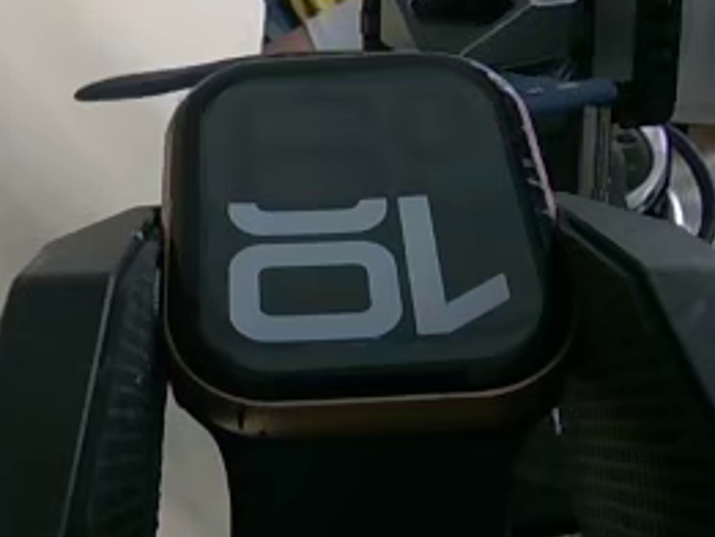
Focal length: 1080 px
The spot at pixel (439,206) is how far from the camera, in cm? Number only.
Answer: 9.6
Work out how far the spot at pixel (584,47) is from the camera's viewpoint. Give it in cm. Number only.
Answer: 20.0
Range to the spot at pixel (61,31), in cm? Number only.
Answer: 39.9
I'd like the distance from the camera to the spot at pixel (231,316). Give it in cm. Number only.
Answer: 8.9
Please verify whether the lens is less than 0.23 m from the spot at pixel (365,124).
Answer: Yes.
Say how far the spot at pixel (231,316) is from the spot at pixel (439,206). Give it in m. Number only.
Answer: 0.021
